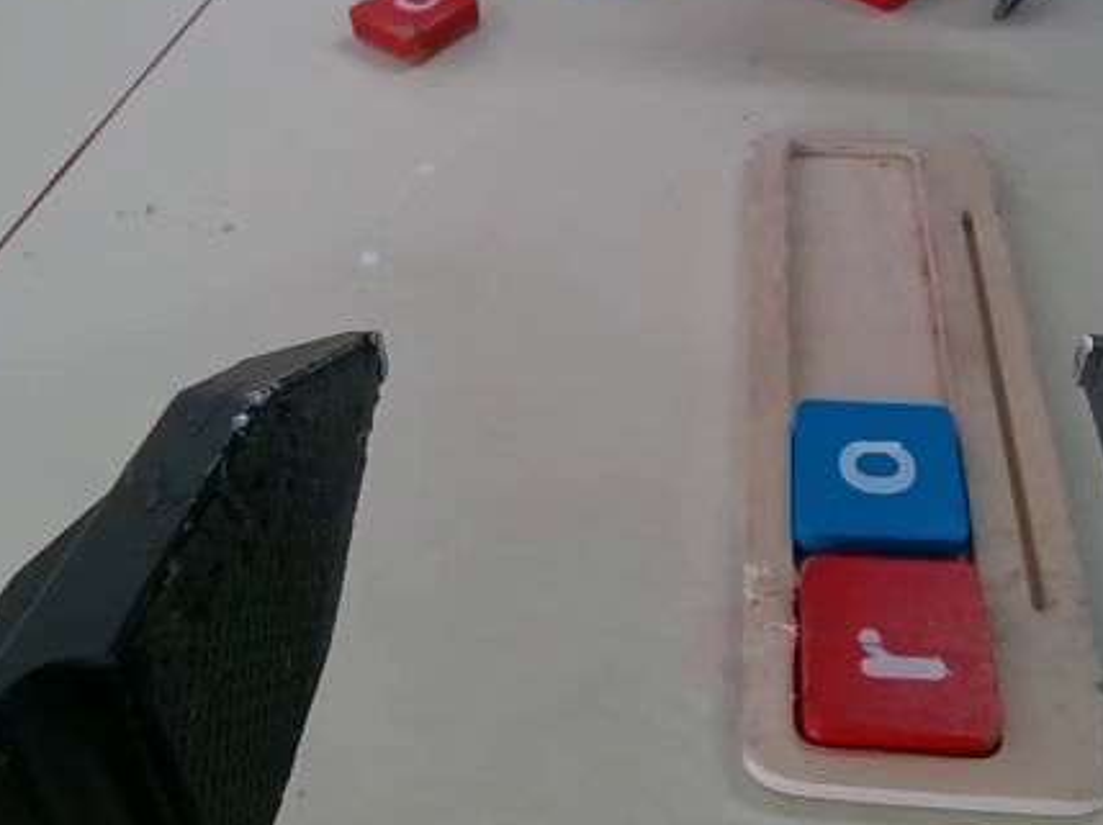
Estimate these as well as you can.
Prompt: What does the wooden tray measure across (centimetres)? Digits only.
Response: 6.0

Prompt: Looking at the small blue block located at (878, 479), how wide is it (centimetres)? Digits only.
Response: 3.2

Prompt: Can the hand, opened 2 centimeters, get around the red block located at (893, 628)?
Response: nope

